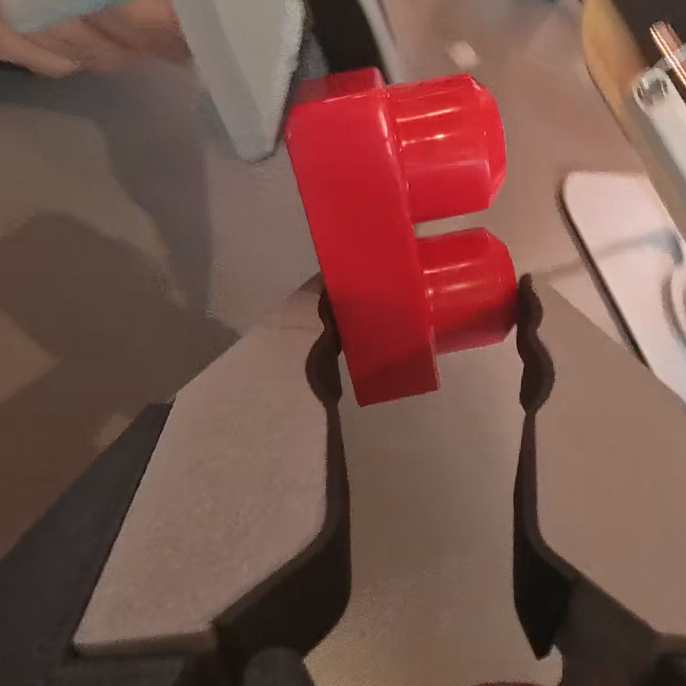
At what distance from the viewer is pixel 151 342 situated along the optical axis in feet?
0.631

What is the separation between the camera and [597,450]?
8.1 centimetres

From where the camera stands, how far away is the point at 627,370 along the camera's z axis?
9.6cm

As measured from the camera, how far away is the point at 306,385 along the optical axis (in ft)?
0.326

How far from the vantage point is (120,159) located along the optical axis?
0.707 ft

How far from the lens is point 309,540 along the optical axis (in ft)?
0.241

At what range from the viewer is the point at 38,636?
0.068 m

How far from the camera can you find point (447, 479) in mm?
217

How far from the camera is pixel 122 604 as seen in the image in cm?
7.0
